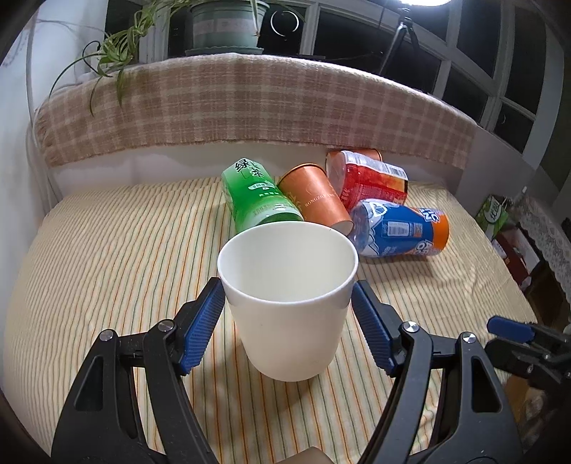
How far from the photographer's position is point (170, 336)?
0.236ft

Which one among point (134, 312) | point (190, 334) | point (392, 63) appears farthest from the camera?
point (392, 63)

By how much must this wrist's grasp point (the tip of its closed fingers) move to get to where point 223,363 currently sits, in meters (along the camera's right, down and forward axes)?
(-0.049, 0.074, 0.015)

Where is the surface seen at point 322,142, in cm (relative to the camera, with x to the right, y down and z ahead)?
(5.9, -13.4, 32.7)

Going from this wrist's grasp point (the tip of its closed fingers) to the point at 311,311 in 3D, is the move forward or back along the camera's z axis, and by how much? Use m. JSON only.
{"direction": "back", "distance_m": 0.039}

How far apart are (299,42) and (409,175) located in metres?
0.69

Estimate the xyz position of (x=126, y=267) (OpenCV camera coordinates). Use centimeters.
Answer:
(-17.5, 4.4, 19.2)

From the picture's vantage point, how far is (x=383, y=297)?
0.709 feet

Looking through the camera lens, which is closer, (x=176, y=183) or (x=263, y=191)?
(x=263, y=191)

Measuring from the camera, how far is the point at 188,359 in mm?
69

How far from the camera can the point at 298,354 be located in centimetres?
10.9

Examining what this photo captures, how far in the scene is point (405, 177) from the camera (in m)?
0.25

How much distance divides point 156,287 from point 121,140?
232 mm

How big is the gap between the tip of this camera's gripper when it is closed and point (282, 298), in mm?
33

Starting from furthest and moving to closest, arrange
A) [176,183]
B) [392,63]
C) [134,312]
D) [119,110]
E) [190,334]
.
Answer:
[392,63] > [176,183] > [119,110] > [134,312] > [190,334]

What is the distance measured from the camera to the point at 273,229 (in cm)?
14.7

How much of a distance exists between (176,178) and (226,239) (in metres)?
0.16

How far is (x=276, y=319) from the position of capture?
0.305 feet

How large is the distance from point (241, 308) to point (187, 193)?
0.24 meters

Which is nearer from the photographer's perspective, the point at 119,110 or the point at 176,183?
the point at 119,110

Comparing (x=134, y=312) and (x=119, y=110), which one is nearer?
(x=134, y=312)

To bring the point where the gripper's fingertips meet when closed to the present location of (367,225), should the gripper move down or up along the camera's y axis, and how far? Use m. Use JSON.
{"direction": "up", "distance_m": 0.037}

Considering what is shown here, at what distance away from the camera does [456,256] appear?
0.28 metres

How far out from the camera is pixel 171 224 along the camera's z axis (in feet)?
0.82

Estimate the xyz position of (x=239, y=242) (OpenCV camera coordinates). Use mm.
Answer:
(-29, 10, 136)

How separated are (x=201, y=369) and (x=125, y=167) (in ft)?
1.03

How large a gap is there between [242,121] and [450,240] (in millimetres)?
388
